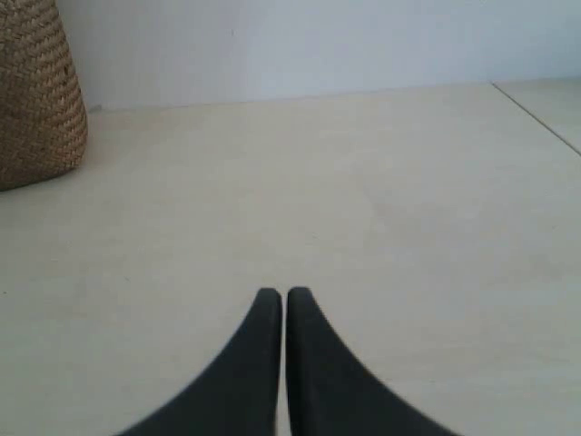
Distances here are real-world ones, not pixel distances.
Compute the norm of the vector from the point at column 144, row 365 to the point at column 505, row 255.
11.7 inches
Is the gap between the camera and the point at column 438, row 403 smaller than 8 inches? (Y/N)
N
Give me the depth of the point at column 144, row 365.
12.2 inches
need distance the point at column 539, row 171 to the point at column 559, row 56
11.8 inches
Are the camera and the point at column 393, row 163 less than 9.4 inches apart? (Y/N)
N
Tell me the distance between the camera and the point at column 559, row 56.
26.6 inches
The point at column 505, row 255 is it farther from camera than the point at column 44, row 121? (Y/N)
N
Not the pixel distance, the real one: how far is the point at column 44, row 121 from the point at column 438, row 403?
17.8 inches
